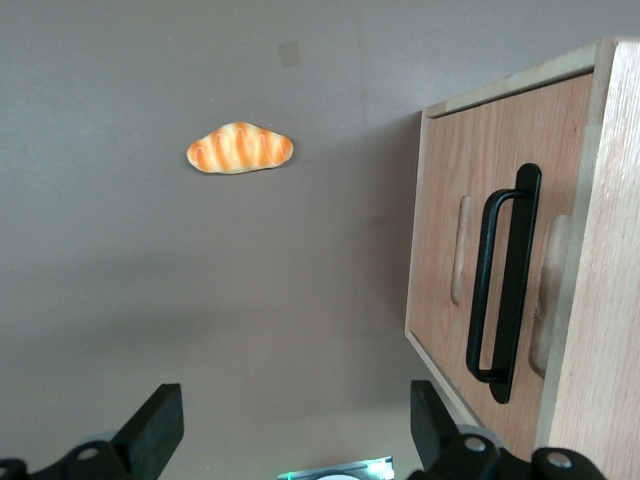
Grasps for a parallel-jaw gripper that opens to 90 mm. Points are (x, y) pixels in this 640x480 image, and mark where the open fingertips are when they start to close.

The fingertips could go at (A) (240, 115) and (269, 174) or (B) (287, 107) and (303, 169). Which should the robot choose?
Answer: A

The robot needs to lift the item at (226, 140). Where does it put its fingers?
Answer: [[234, 115], [247, 179]]

